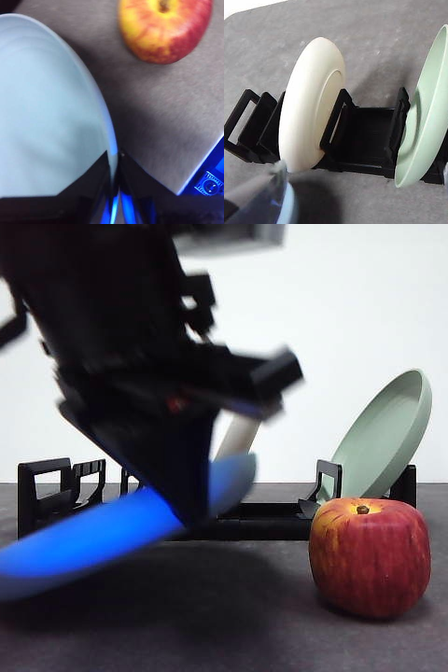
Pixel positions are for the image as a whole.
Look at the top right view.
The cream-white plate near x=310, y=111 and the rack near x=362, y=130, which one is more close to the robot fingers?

The cream-white plate.

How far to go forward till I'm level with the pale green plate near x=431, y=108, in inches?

Approximately 5.3 inches.

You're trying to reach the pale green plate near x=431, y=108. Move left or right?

Right.

